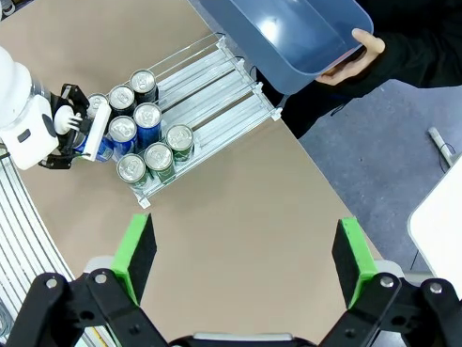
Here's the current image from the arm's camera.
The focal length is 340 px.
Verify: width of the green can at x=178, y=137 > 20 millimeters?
Yes.
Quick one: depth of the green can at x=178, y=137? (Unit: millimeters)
It's 612 millimeters away.
